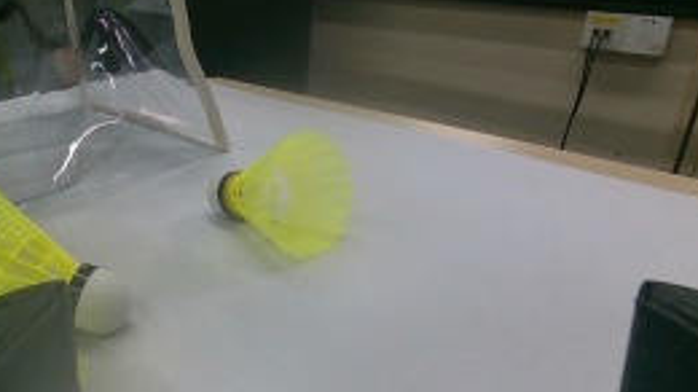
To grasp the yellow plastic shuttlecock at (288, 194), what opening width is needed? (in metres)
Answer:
0.058 m
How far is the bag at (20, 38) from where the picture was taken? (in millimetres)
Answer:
340 mm
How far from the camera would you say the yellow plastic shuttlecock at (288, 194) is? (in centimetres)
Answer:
33.0 cm
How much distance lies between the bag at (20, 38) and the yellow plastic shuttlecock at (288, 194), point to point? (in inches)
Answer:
7.2 in
